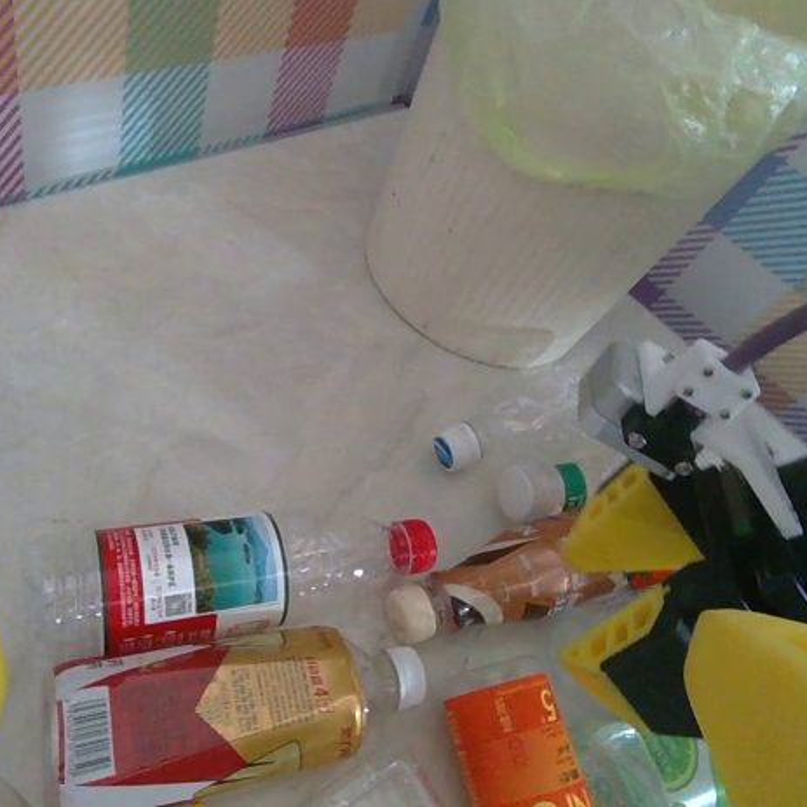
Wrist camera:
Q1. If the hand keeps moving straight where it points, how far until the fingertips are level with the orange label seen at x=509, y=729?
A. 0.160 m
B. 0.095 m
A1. A

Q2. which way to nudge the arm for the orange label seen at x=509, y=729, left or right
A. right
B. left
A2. A

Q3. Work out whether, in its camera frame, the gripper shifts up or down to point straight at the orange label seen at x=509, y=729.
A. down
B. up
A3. A

